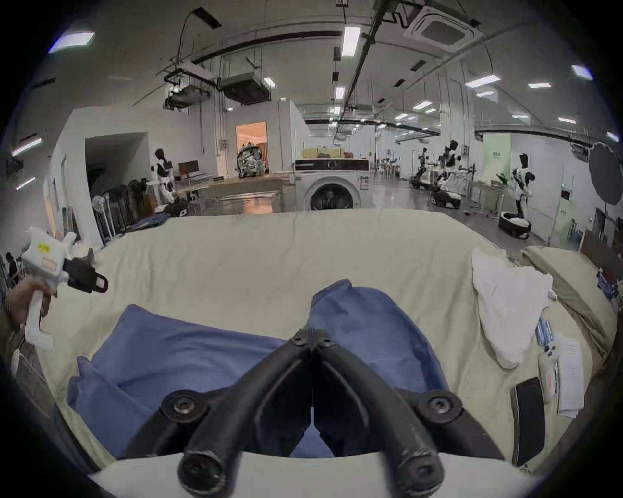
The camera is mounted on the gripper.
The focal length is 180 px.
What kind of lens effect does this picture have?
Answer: Wide-angle fisheye distortion with dark corners
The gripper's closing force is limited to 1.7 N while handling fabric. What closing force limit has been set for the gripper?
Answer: The closing force limit is 1.7 N.
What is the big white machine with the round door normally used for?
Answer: Washing or drying laundry
depth of the point at (188, 346)
I need it in millimeters.
Answer: 252 millimeters
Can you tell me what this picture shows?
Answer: A dark gripper reaches over blue fabric on a pale cloth-covered surface, in a large indoor space with a front-loading laundry machine and several robots in the background.
Tell me how far it is between the point at (188, 346) and the point at (410, 257). I need it in millimeters.
Answer: 577 millimeters
